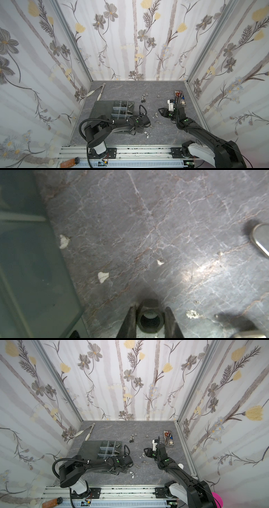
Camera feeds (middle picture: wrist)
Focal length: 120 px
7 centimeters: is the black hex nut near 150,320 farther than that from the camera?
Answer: yes
